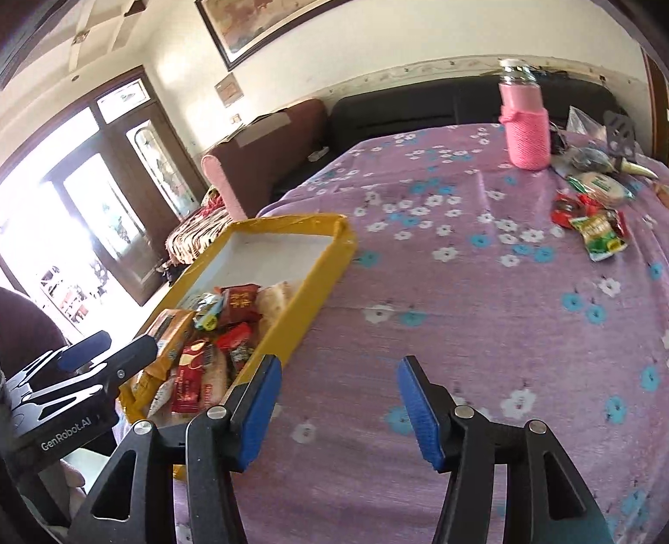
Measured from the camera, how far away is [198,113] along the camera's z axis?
2.288 m

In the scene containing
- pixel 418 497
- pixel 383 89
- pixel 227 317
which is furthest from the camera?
pixel 383 89

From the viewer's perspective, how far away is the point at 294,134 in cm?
150.6

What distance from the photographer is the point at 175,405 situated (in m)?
0.193

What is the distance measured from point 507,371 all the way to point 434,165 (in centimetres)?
39.4

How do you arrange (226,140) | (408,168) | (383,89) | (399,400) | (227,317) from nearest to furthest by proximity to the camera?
(399,400), (227,317), (408,168), (226,140), (383,89)

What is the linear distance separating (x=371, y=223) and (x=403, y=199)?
0.206 ft

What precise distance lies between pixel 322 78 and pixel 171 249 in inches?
82.20

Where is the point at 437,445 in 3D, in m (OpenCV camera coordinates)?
(0.030, 0.050, 0.061)

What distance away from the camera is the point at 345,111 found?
1.481 meters

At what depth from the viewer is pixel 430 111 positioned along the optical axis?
3.936 ft

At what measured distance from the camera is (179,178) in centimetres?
273.9

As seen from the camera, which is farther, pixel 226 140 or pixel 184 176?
pixel 184 176

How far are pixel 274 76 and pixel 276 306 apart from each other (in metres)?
2.188

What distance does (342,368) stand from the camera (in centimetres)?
20.3

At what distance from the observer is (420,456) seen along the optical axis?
130 millimetres

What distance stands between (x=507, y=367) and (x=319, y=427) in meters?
0.143

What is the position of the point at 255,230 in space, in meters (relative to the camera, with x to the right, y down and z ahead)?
(-0.125, -0.067, 0.404)

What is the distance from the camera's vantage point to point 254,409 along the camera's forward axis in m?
0.078

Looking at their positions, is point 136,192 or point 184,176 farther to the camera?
point 184,176

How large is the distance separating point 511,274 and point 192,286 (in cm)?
40.7

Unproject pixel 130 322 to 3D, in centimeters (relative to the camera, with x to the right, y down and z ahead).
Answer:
(-229.7, 50.8, 230.2)

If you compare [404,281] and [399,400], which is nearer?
[399,400]
